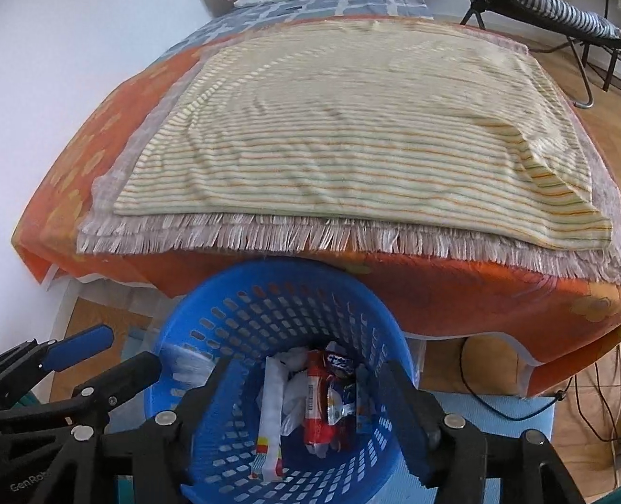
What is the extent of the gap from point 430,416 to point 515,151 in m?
0.258

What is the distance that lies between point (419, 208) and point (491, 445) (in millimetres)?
172

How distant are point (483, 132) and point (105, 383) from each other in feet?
1.132

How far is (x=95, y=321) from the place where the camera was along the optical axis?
2.101 ft

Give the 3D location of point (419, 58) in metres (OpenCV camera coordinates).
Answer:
(0.153, -0.279, 0.329)

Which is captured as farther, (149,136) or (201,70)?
(201,70)

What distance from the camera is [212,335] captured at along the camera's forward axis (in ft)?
1.051

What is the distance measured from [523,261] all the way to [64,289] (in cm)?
105.5

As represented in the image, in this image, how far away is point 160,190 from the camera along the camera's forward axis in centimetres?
28.7

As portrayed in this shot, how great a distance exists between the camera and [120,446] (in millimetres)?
58

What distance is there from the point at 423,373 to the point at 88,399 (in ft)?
1.497

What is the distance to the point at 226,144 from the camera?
0.292 m

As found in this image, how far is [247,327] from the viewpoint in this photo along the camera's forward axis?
0.357 m

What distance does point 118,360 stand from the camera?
56.1cm

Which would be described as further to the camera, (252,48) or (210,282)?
(252,48)

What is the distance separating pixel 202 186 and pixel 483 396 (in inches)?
19.51

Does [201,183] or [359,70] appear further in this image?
[359,70]

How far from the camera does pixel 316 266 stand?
252mm

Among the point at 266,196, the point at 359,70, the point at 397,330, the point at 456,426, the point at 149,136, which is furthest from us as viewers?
the point at 149,136

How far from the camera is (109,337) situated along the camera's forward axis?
0.547 feet

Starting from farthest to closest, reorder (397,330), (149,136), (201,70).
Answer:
1. (201,70)
2. (149,136)
3. (397,330)

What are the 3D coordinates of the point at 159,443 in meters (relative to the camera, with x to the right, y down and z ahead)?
(-0.041, 0.050, 0.059)

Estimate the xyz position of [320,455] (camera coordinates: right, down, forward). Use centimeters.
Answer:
(1.4, 27.9, 33.7)
